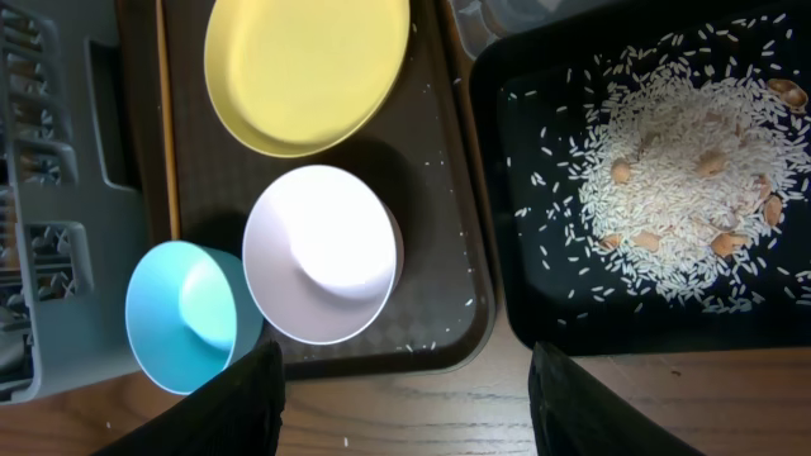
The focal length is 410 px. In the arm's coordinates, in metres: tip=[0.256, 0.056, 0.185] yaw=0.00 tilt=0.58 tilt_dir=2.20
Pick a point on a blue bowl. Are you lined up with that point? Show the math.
Blue bowl: at (195, 321)
Where the gripper would land: (505, 290)
Error right in the picture ≈ -0.273 m
Error up in the picture ≈ -0.042 m
Picture right, in the arm's axes = (cos(yaw), sin(yaw)) = (cos(0.00), sin(0.00)) = (1.000, 0.000)
Picture up, in the arm's axes = (-sin(yaw), cos(yaw)) = (0.000, 1.000)
Move = error right · picture right + error up · picture up = -0.273 · (1.000, 0.000) + (-0.042) · (0.000, 1.000) = (-0.273, -0.042) m
New position = tip + move = (0.256, 0.056) + (-0.273, -0.042) = (-0.017, 0.014) m
Distance to move = √((-0.273)² + (-0.042)²) = 0.276 m
Lined up (within 0.02 m)? 0.276 ≥ 0.02, so no
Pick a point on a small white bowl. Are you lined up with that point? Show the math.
Small white bowl: at (322, 242)
Where the gripper would land: (505, 290)
Error right in the picture ≈ -0.139 m
Error up in the picture ≈ 0.029 m
Picture right, in the arm's axes = (cos(yaw), sin(yaw)) = (cos(0.00), sin(0.00)) = (1.000, 0.000)
Picture up, in the arm's axes = (-sin(yaw), cos(yaw)) = (0.000, 1.000)
Move = error right · picture right + error up · picture up = -0.139 · (1.000, 0.000) + 0.029 · (0.000, 1.000) = (-0.139, 0.029) m
New position = tip + move = (0.256, 0.056) + (-0.139, 0.029) = (0.117, 0.085) m
Distance to move = √((-0.139)² + 0.029²) = 0.142 m
Lined up (within 0.02 m)? 0.142 ≥ 0.02, so no
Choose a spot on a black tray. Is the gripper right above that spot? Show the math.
Black tray: at (527, 61)
Where the gripper would land: (505, 290)
Error right in the picture ≈ 0.015 m
Error up in the picture ≈ 0.144 m
Picture right, in the arm's axes = (cos(yaw), sin(yaw)) = (cos(0.00), sin(0.00)) = (1.000, 0.000)
Picture up, in the arm's axes = (-sin(yaw), cos(yaw)) = (0.000, 1.000)
Move = error right · picture right + error up · picture up = 0.015 · (1.000, 0.000) + 0.144 · (0.000, 1.000) = (0.015, 0.144) m
New position = tip + move = (0.256, 0.056) + (0.015, 0.144) = (0.271, 0.200) m
Distance to move = √(0.015² + 0.144²) = 0.145 m
Lined up (within 0.02 m)? 0.145 ≥ 0.02, so no
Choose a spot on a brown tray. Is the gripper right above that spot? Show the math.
Brown tray: at (403, 153)
Where the gripper would land: (505, 290)
Error right in the picture ≈ -0.074 m
Error up in the picture ≈ 0.094 m
Picture right, in the arm's axes = (cos(yaw), sin(yaw)) = (cos(0.00), sin(0.00)) = (1.000, 0.000)
Picture up, in the arm's axes = (-sin(yaw), cos(yaw)) = (0.000, 1.000)
Move = error right · picture right + error up · picture up = -0.074 · (1.000, 0.000) + 0.094 · (0.000, 1.000) = (-0.074, 0.094) m
New position = tip + move = (0.256, 0.056) + (-0.074, 0.094) = (0.182, 0.150) m
Distance to move = √((-0.074)² + 0.094²) = 0.120 m
Lined up (within 0.02 m)? 0.120 ≥ 0.02, so no
